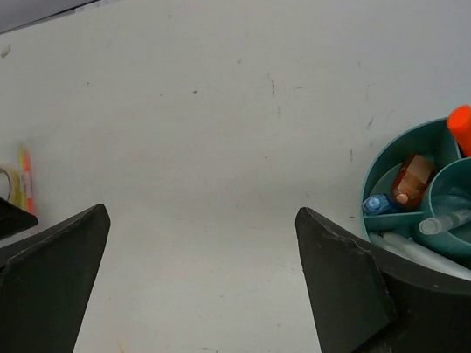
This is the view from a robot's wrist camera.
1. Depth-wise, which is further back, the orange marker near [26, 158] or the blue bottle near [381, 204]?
It would be the orange marker.
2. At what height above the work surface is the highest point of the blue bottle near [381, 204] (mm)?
It reaches 114mm.
